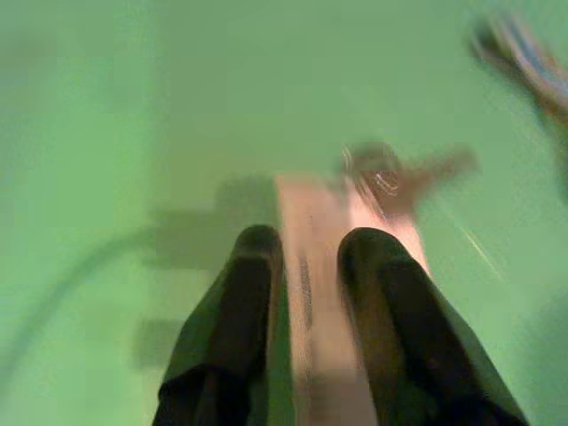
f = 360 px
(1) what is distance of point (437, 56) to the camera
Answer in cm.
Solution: 15.4 centimeters, roughly.
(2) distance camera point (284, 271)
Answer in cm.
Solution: 10.3 centimeters.
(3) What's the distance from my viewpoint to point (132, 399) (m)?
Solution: Looks like 0.106 meters.
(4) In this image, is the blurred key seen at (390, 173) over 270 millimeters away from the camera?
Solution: no
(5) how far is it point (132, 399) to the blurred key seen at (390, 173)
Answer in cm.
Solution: I get 11.0 centimeters.
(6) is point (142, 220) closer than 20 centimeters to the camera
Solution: yes
